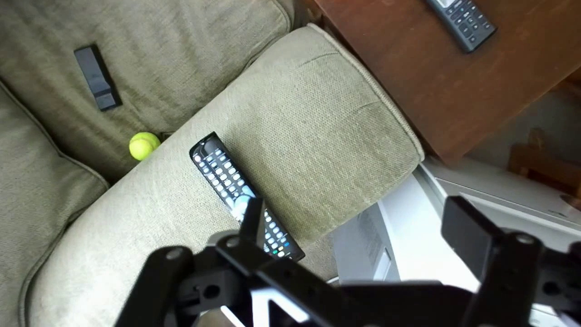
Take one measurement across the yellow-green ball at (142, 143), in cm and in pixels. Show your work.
Real size: about 6.1 cm
Edges: (131, 154), (153, 134)
Size in the image = sqrt((153 - 131)^2 + (154 - 134)^2) = 30 px
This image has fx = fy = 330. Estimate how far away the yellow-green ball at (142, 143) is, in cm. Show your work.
Distance from the camera = focal length * real size / size in the image = 330 * 6.1 / 30 = 67.1 cm
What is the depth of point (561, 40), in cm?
50.8
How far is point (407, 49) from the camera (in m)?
0.53
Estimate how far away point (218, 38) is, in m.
0.66
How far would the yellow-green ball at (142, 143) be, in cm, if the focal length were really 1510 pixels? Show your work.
Distance from the camera = focal length * real size / size in the image = 1510 * 6.1 / 30 = 307.0 cm
